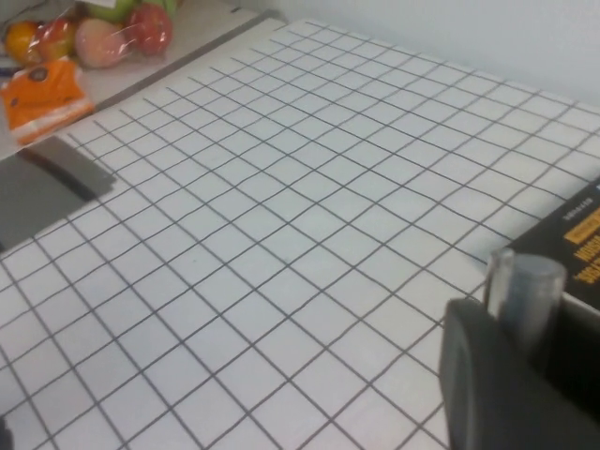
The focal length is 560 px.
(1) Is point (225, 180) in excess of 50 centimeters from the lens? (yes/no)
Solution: Yes.
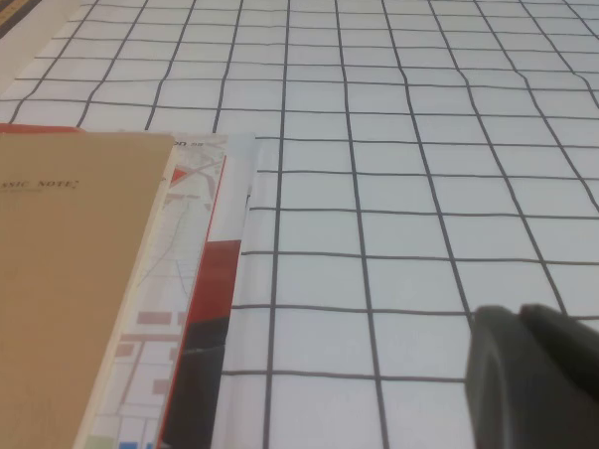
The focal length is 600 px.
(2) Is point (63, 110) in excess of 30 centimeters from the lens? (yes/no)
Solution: Yes.
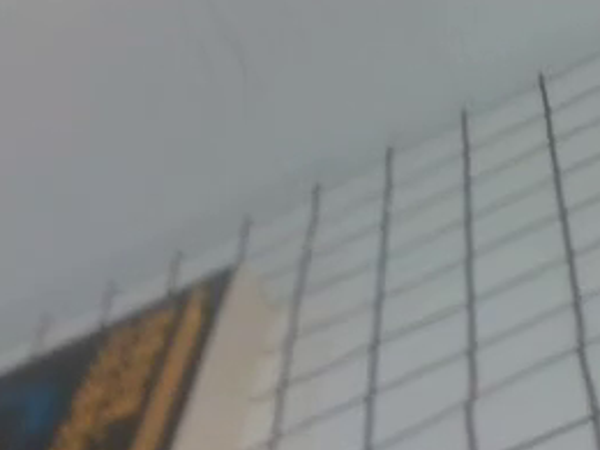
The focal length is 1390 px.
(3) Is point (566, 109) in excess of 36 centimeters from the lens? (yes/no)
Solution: Yes.
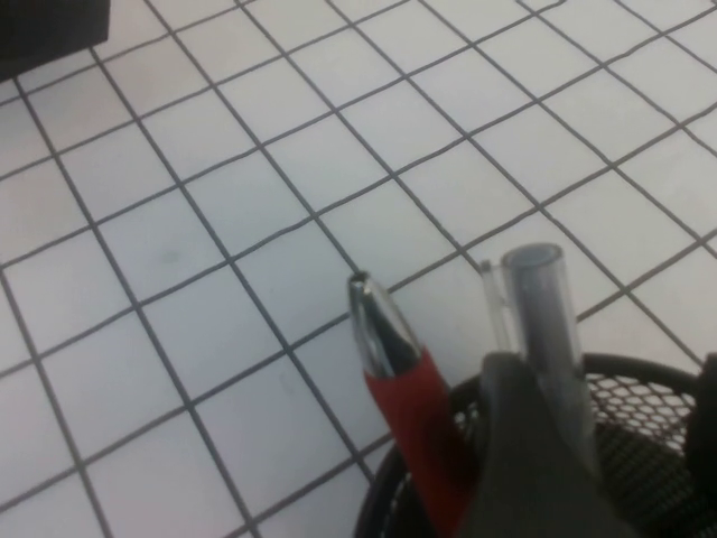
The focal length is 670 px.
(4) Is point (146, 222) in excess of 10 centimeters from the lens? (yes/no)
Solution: Yes.
